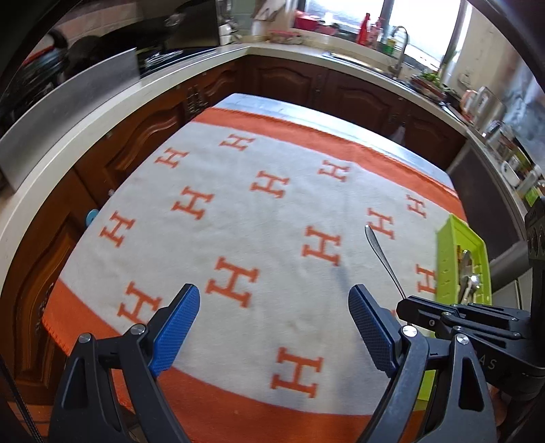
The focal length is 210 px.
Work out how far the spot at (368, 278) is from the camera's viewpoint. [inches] Depth: 9.1 inches.
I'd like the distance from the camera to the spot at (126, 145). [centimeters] It's 33.6 centimeters away.
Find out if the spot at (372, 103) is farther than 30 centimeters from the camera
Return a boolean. True
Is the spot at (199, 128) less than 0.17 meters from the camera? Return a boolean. False
